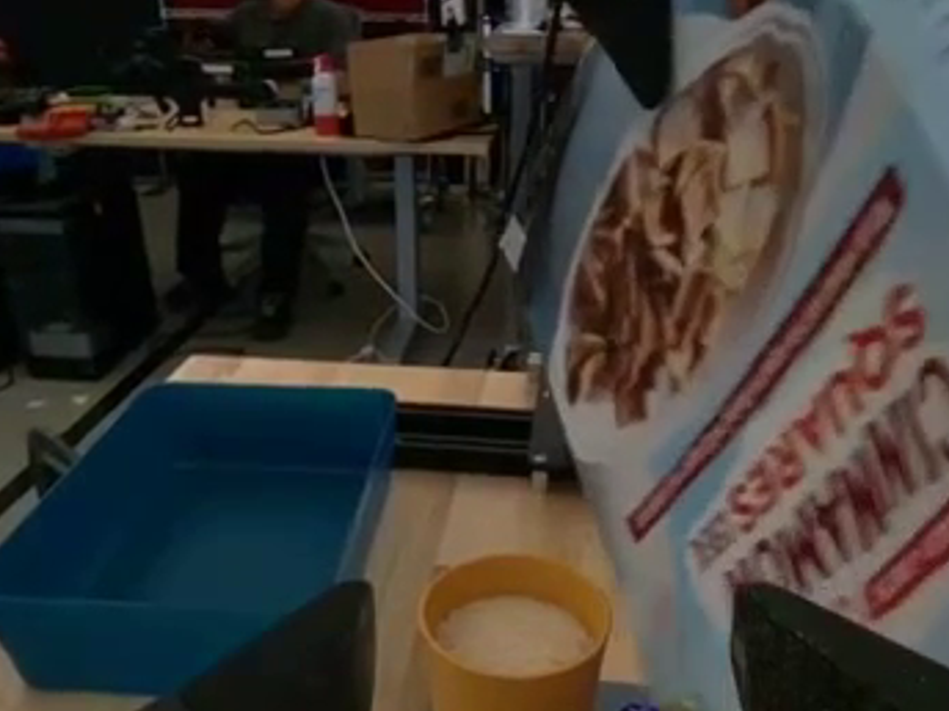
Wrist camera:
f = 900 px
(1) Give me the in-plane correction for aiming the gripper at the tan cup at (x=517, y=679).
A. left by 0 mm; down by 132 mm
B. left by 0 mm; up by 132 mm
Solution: A. left by 0 mm; down by 132 mm
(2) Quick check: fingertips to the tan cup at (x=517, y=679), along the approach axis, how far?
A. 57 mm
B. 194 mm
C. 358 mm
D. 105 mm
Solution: B. 194 mm
